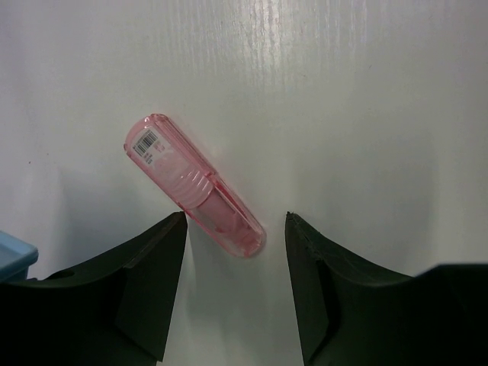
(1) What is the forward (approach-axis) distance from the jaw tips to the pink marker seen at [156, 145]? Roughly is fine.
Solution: 3 cm.
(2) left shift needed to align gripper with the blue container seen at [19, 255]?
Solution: Yes.
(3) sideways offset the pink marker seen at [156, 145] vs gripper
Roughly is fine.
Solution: 4 cm left.
